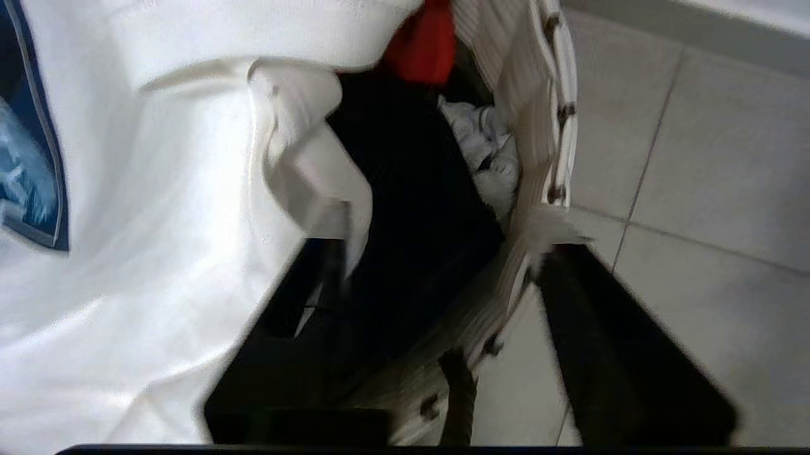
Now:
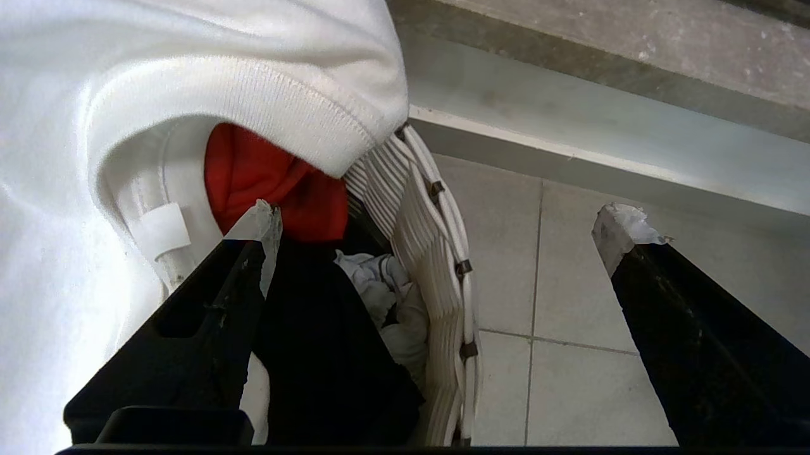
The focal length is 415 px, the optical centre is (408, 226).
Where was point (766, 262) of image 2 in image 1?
out of view
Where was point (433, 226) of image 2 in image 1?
[542, 68]
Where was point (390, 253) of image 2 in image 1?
[491, 104]
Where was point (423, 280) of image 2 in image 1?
[522, 130]
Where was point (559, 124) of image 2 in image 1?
out of view
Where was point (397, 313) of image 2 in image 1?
[492, 162]
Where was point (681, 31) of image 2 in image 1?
out of view
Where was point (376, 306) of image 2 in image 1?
[472, 154]
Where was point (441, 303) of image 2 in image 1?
[537, 151]
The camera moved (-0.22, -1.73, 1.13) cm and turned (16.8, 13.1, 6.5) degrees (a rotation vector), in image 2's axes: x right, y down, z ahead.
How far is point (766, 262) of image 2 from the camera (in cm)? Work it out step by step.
Match in image 1: out of view, so can't triangulate
Depth by eye: about 63.4 cm
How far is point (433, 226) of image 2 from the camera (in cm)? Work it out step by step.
Match in image 1: (542, 68)
Lens distortion: small
Without the rotation = (542, 68) rotated by (-16.8, -13.1, -6.5) degrees = (427, 193)
Shift in y = 193 - 226 = -33 px
Pixels from centre = 193 - 226 = -33 px
Depth = (focal length * move down - pixels from centre * move ahead) / shift = (415 * (-1.73) - (-33) * 1.13) / (-33) = (-717.95 - (-37.29)) / (-33) = -680.66 / (-33) = 20.6 cm
